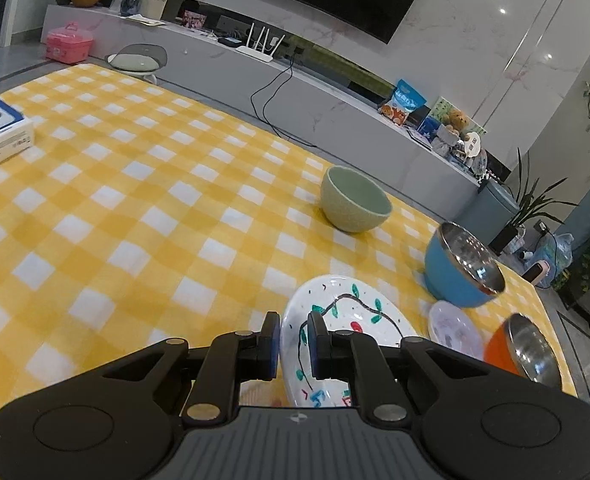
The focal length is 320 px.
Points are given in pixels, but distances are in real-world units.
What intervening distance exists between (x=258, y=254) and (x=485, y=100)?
192.5 centimetres

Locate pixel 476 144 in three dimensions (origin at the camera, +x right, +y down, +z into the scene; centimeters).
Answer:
(110.8, -58.6, 165.8)

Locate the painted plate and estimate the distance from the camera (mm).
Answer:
[354,313], 184 mm

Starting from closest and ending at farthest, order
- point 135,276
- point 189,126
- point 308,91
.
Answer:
point 135,276 → point 189,126 → point 308,91

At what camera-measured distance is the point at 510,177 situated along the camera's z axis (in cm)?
179.3

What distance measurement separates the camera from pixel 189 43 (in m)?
1.399

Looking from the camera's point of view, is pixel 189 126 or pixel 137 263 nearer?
pixel 137 263

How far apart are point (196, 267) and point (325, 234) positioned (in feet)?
0.562

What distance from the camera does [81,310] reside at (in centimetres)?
18.2

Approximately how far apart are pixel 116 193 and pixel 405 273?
0.353m

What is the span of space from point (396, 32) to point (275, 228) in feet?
5.485

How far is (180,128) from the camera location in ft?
1.358

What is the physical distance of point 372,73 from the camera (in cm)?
161.0

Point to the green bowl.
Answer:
(356, 200)

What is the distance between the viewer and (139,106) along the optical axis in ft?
1.350

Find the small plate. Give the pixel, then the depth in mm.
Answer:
(452, 328), 350 mm

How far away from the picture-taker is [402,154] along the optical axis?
1621mm

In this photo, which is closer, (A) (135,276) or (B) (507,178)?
(A) (135,276)

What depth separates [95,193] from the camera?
0.857ft

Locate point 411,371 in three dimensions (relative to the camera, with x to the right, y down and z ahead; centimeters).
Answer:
(3.4, 3.9, 8.4)
